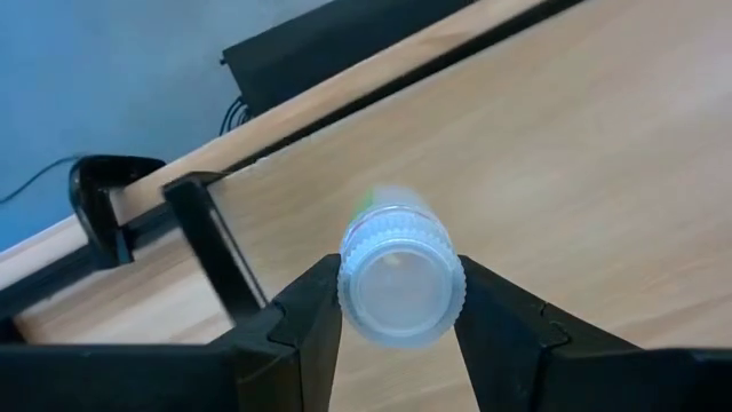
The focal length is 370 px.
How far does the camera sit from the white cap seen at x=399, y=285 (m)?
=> Maybe 0.092 m.
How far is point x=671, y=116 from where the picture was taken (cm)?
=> Maybe 15.6 cm.
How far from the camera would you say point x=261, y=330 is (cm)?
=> Maybe 6.2 cm.
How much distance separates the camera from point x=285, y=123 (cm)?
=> I'd say 28.1 cm.
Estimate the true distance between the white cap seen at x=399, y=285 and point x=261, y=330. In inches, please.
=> About 1.5 in apart.
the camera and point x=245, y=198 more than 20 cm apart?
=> Nope.
